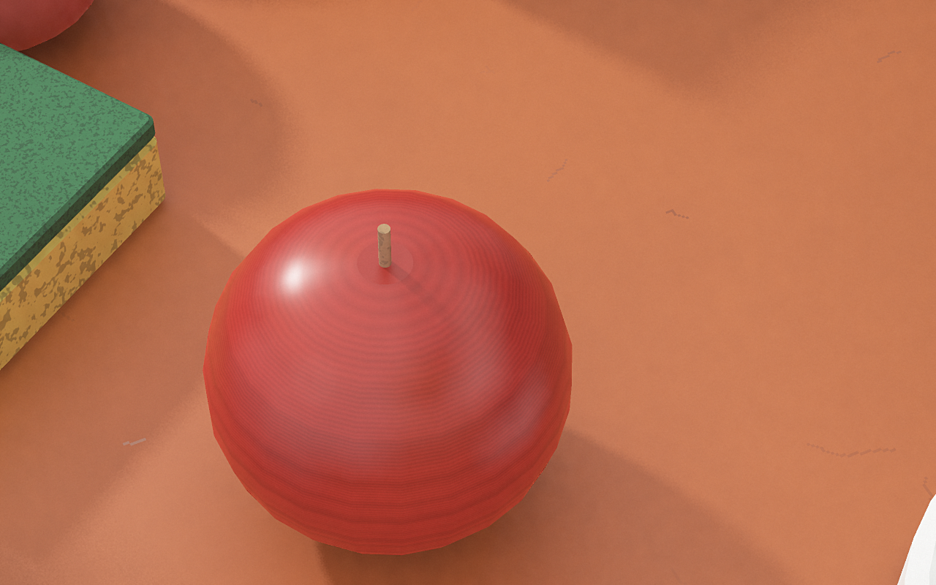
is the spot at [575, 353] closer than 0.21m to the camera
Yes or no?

no

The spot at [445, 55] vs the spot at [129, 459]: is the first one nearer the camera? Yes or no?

no

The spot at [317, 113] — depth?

0.510m

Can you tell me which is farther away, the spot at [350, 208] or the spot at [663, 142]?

the spot at [663, 142]

